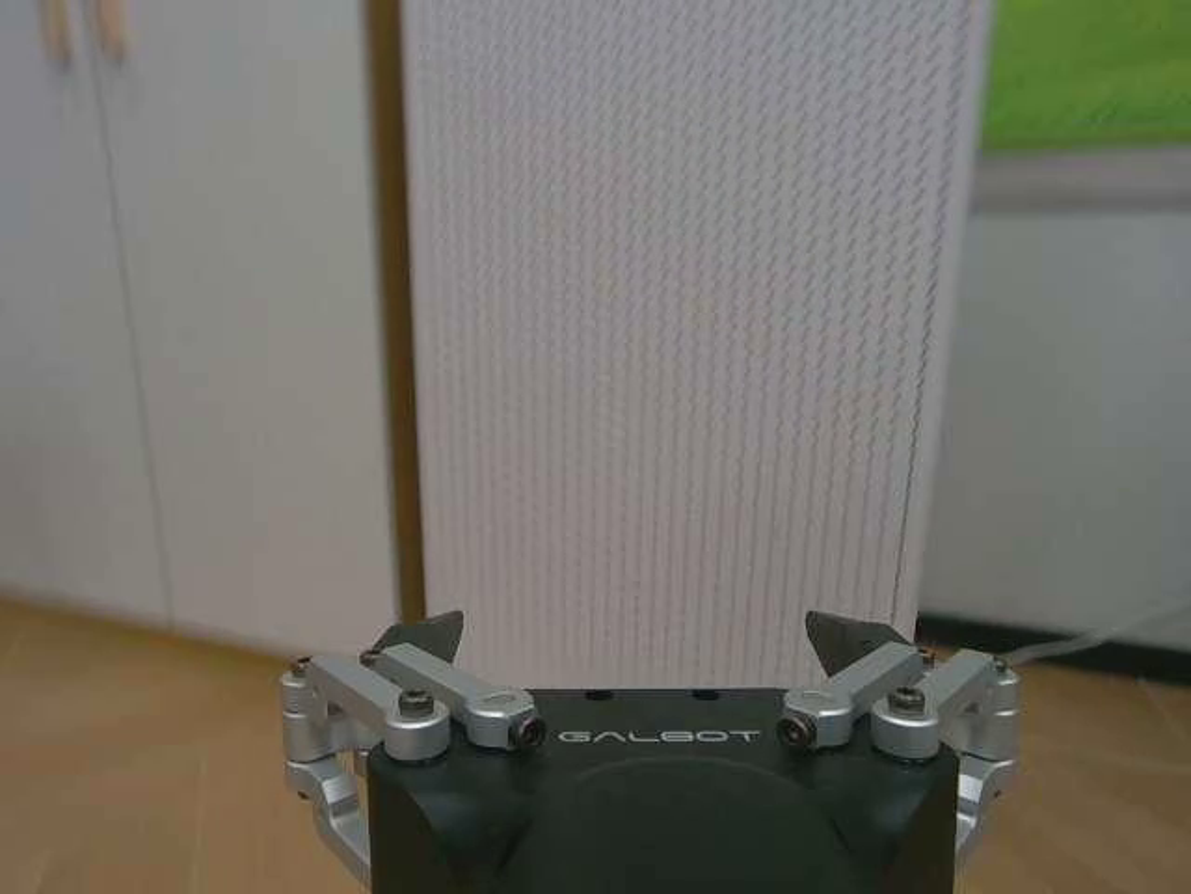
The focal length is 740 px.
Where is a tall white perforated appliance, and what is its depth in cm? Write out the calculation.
Position in the image: (689, 209)
Endpoints: (415, 343), (946, 343)
Apparent span = 946 - 415 = 531 px
Actual span ≈ 49.6 cm
Distance = focal length × actual span / apparent span = 740 × 49.6 / 531 = 69.1 cm
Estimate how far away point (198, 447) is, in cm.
87.5
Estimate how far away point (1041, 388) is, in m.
0.967
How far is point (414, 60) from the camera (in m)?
0.687
